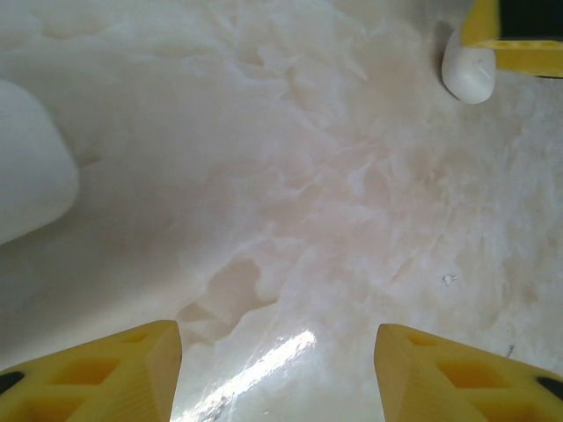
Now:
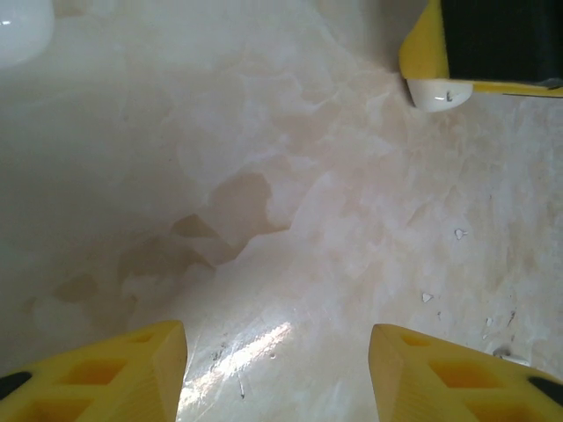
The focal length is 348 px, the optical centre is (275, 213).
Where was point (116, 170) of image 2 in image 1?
[130, 276]
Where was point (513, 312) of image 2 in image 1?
[511, 346]
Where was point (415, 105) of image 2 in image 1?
[398, 169]
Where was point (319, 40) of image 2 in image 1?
[301, 131]
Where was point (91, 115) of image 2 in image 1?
[109, 237]
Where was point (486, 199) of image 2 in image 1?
[477, 241]
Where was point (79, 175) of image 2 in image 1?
[102, 285]
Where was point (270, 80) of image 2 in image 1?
[256, 177]
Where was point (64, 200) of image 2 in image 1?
[91, 306]
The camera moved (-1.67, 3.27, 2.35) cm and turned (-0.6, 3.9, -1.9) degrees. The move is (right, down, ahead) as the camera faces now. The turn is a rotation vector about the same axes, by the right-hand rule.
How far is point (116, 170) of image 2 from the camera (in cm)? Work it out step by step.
In image 1: (130, 276)
Lens distortion: small
Without the rotation = (130, 276) rotated by (0.6, -3.9, 1.9) degrees = (100, 269)
Parallax in y = 269 − 170 = 99 px
Pixels from centre = 269 − 213 = 56 px
Depth = (focal length × move down − pixels from centre × move ahead) / parallax = (348 × 3.27 − 56 × 2.35) / 99 = (1137.96 − 131.6) / 99 = 1006.36 / 99 = 10.2 cm
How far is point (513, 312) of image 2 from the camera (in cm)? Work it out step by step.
In image 1: (511, 346)
Lens distortion: small
Without the rotation = (511, 346) rotated by (0.6, -3.9, 1.9) degrees = (473, 343)
Parallax in x = 473 − 513 = -40 px
Pixels from centre = 473 − 275 = 198 px
Depth = (focal length × move right − pixels from centre × move ahead) / parallax = (348 × (-1.67) − 198 × 2.35) / (-40) = (-581.16 − 465.3) / (-40) = -1046.46 / (-40) = 26.2 cm
